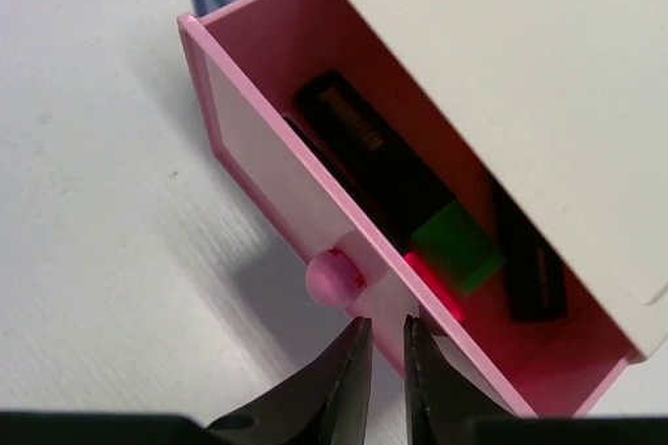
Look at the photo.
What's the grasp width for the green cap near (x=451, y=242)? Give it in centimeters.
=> 3.3 centimeters
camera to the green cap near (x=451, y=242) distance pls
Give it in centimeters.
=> 20.3 centimeters or so.
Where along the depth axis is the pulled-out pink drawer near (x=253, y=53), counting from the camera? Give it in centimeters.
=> It's about 16.2 centimeters away.
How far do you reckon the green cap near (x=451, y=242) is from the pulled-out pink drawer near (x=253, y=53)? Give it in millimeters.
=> They're about 97 millimeters apart.
